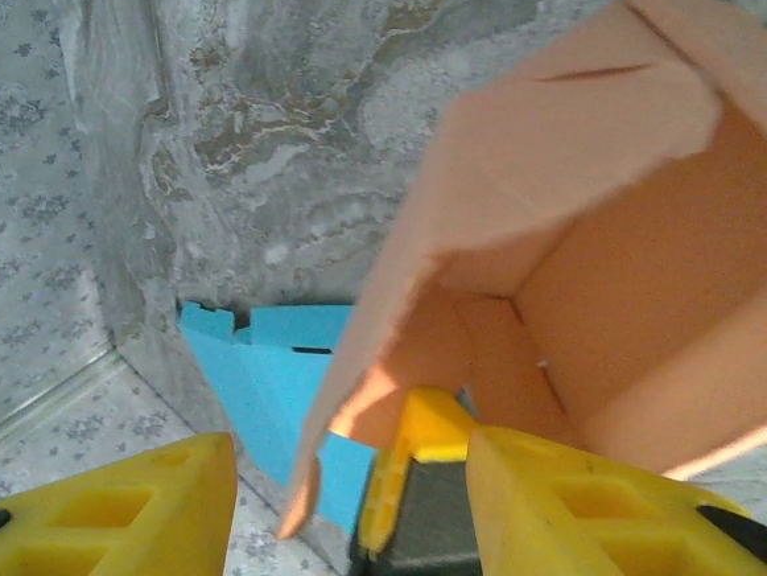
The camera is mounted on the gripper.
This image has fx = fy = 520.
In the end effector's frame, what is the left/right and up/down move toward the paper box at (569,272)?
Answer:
0.091 m right; 0.023 m down
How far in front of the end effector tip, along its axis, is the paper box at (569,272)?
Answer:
0.119 m
